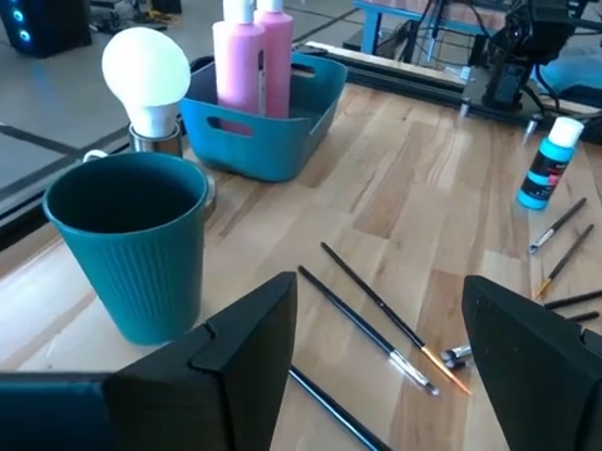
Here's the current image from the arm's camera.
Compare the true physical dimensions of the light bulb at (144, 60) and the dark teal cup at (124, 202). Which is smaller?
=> the light bulb
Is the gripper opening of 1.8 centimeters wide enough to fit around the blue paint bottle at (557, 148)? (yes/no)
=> no
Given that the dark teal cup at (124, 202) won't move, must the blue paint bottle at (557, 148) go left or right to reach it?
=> left
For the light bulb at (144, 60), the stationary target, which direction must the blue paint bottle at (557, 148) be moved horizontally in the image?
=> left
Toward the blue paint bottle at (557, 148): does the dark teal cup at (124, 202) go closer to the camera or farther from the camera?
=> farther
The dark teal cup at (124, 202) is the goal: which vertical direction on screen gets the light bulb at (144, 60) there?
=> down
